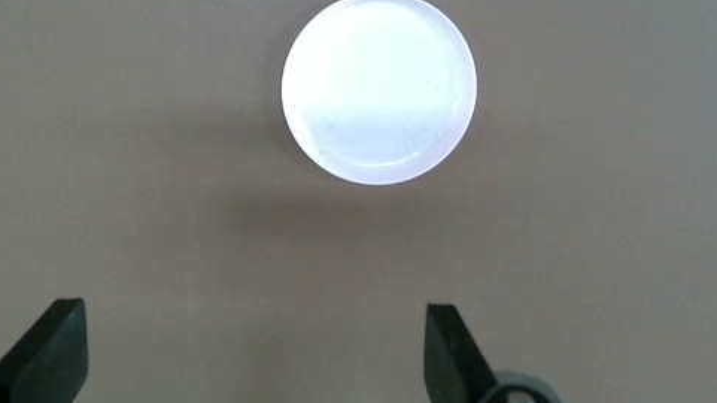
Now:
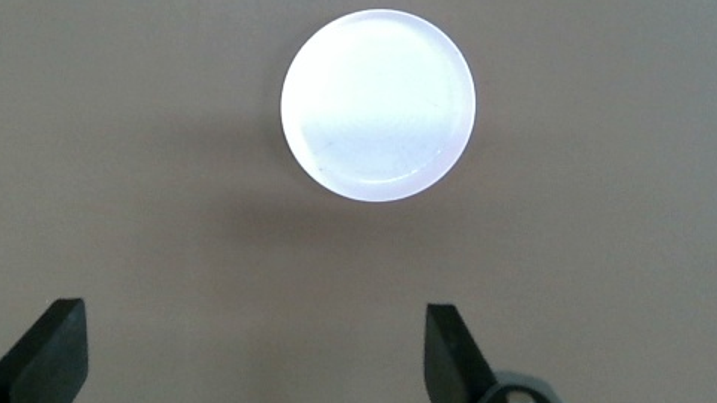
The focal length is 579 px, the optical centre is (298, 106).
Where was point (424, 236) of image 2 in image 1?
[424, 219]
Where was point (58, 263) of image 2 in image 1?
[60, 246]
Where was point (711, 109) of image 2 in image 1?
[714, 92]
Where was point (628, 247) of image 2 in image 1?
[628, 230]
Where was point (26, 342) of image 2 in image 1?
on the gripper
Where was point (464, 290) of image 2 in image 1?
[464, 273]
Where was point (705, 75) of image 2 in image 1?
[708, 58]
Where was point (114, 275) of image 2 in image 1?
[115, 258]
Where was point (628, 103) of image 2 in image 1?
[630, 86]
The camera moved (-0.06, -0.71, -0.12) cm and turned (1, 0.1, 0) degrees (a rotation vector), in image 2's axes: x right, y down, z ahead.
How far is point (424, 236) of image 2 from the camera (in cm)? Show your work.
In image 1: (424, 219)
Lens distortion: small
Corrected for the turn = (424, 219) rotated by (-1, -0.1, 0) degrees = (423, 229)
Shift in y = 229 - 236 = -7 px, too small to triangulate
Depth by eye ≈ 58.6 cm
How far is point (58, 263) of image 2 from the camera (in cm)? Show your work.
In image 1: (60, 246)
Lens distortion: small
Corrected for the turn = (60, 246) rotated by (-1, -0.1, 0) degrees = (58, 257)
Shift in y = 257 - 263 = -6 px, too small to triangulate
Depth by eye ≈ 59.1 cm
